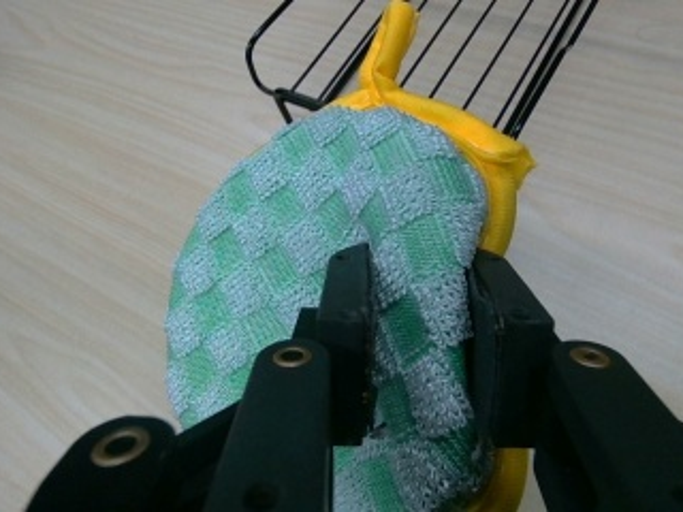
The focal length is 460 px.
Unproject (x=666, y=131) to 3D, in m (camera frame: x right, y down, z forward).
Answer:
(0.172, -0.066, 0.232)

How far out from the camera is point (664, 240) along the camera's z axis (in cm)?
20.9

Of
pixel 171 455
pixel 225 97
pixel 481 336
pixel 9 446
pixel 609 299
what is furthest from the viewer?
pixel 225 97

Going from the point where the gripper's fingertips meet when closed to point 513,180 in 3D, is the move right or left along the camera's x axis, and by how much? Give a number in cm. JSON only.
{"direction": "right", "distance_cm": 2.5}

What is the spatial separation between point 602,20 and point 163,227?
0.29 meters

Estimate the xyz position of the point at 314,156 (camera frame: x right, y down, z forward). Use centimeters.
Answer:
(-0.6, -2.3, 10.8)

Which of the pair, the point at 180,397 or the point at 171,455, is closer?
the point at 171,455

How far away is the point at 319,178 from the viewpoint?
105mm

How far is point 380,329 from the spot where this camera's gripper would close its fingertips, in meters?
0.02

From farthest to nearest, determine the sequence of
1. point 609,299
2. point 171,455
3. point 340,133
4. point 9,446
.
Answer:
point 9,446 → point 609,299 → point 340,133 → point 171,455

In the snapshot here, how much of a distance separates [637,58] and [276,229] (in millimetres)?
260

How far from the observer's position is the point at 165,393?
230mm

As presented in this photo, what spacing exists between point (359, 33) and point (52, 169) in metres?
0.22

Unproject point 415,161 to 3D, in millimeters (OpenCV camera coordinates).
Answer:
(15, -19, 94)

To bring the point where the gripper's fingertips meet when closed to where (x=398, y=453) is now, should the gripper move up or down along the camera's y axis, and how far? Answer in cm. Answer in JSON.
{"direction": "down", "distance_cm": 2.8}

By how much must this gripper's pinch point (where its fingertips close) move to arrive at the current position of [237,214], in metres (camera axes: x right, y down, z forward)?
(-0.042, -0.019, 0.005)

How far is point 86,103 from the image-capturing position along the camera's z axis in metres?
0.33

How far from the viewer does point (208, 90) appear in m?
0.31

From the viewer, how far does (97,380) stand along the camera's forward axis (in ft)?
0.79

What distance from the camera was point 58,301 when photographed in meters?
0.27

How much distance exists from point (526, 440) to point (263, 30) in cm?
31.9

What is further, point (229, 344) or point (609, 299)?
point (609, 299)

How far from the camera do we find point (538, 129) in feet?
0.82

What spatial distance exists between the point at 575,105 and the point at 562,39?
5.2 centimetres

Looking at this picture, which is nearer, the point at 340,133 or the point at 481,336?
the point at 481,336

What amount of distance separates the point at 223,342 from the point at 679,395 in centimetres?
18.7

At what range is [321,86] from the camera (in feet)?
0.96
